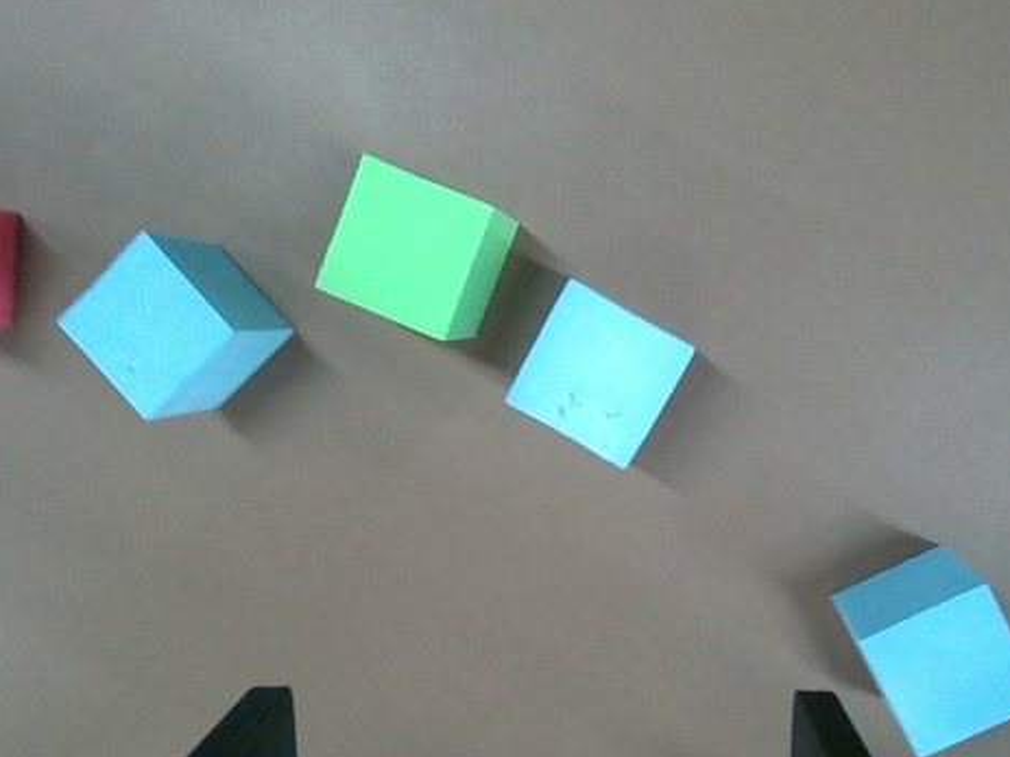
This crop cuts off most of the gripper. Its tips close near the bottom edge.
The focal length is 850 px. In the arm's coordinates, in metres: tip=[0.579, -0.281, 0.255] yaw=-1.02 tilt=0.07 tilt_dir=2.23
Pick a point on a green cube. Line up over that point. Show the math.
Green cube: at (417, 256)
Going straight down, the gripper lands at: (611, 493)
Offset right in the picture ≈ -0.076 m
Offset up in the picture ≈ 0.113 m
Picture right, in the arm's axes = (cos(yaw), sin(yaw)) = (cos(-1.02), sin(-1.02)) = (0.523, -0.852)
Picture up, in the arm's axes = (-sin(yaw), cos(yaw)) = (0.852, 0.523)
Move = offset right × picture right + offset up × picture up = -0.076 × (0.523, -0.852) + 0.113 × (0.852, 0.523) = (0.057, 0.124) m
Goal = tip + move = (0.579, -0.281) + (0.057, 0.124) = (0.636, -0.157) m
Distance to move = √(0.057² + 0.124²) = 0.136 m
Already lined up (within 0.02 m)? 0.136 ≥ 0.02, so no
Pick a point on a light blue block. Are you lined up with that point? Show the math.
Light blue block: at (600, 371)
Going straight down, the gripper lands at: (611, 493)
Offset right in the picture ≈ 0.000 m
Offset up in the picture ≈ 0.063 m
Picture right, in the arm's axes = (cos(yaw), sin(yaw)) = (cos(-1.02), sin(-1.02)) = (0.523, -0.852)
Picture up, in the arm's axes = (-sin(yaw), cos(yaw)) = (0.852, 0.523)
Move = offset right × picture right + offset up × picture up = 0.000 × (0.523, -0.852) + 0.063 × (0.852, 0.523) = (0.054, 0.033) m
Goal = tip + move = (0.579, -0.281) + (0.054, 0.033) = (0.633, -0.248) m
Distance to move = √(0.054² + 0.033²) = 0.063 m
Lined up (within 0.02 m)? 0.063 ≥ 0.02, so no
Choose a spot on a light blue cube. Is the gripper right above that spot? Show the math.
Light blue cube: at (175, 323)
Going straight down, the gripper lands at: (611, 493)
Offset right in the picture ≈ -0.187 m
Offset up in the picture ≈ 0.088 m
Picture right, in the arm's axes = (cos(yaw), sin(yaw)) = (cos(-1.02), sin(-1.02)) = (0.523, -0.852)
Picture up, in the arm's axes = (-sin(yaw), cos(yaw)) = (0.852, 0.523)
Move = offset right × picture right + offset up × picture up = -0.187 × (0.523, -0.852) + 0.088 × (0.852, 0.523) = (-0.023, 0.205) m
Goal = tip + move = (0.579, -0.281) + (-0.023, 0.205) = (0.556, -0.076) m
Distance to move = √((-0.023)² + 0.205²) = 0.206 m
Lined up (within 0.02 m)? 0.206 ≥ 0.02, so no
